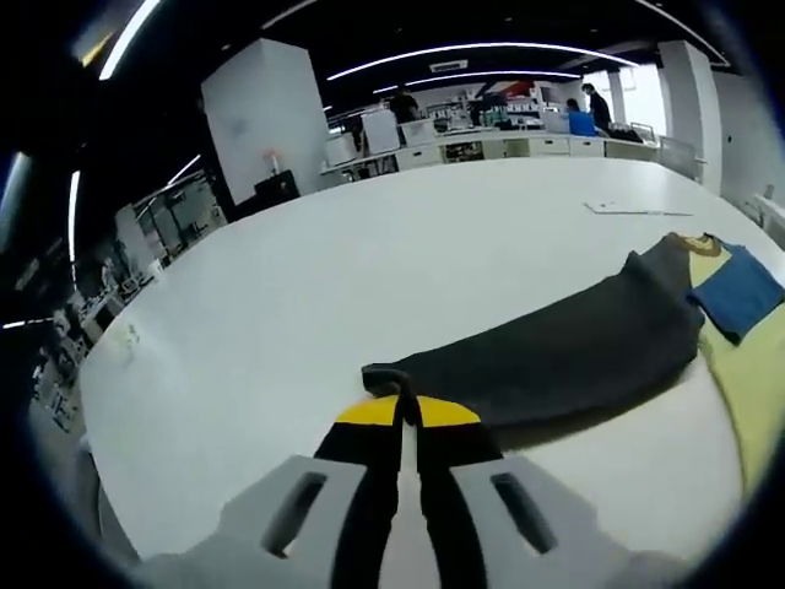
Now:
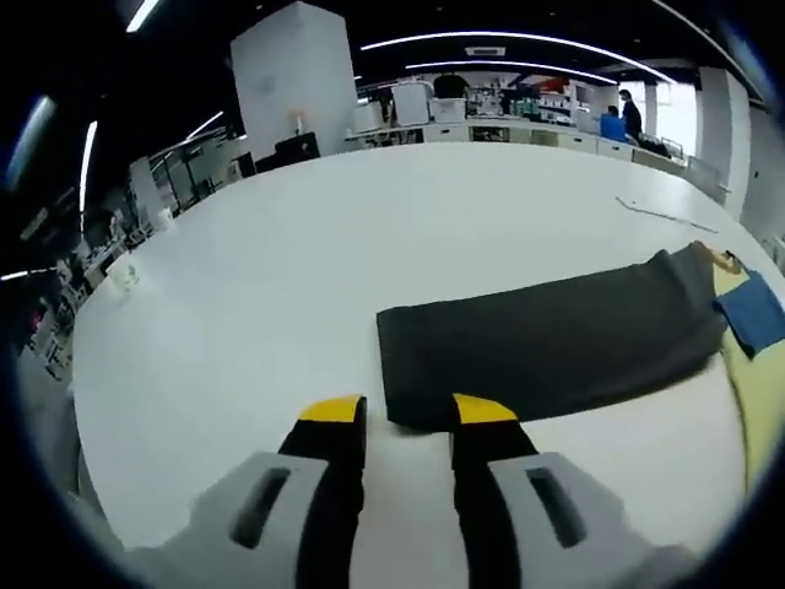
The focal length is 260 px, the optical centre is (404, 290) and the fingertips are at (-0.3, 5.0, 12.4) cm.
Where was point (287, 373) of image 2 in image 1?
[288, 415]
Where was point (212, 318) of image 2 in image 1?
[214, 371]
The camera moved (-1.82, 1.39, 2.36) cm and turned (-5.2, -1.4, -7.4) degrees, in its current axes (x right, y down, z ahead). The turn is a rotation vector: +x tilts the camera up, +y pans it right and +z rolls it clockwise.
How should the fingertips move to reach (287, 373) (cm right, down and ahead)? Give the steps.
Same point in image 1: (288, 415)
Lens distortion: too large to triangulate
Depth ≈ 16.5 cm
Right of the camera ≈ -8.3 cm
Down from the camera ≈ 6.0 cm
Offset = (right, down, depth) − fingertips = (-8.3, 6.0, 16.5) − (-0.3, 5.0, 12.4) = (-8.0, 1.0, 4.1) cm
Would closing now pinch that exact spot? no
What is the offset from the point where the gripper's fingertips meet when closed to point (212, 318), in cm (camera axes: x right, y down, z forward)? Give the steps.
Same point in image 1: (214, 371)
Lens distortion: too large to triangulate
Depth ≈ 22.7 cm
Right of the camera ≈ -21.0 cm
Down from the camera ≈ 3.1 cm
Offset = (right, down, depth) − fingertips = (-21.0, 3.1, 22.7) − (-0.3, 5.0, 12.4) = (-20.7, -1.9, 10.3) cm
Would closing now pinch that exact spot? no
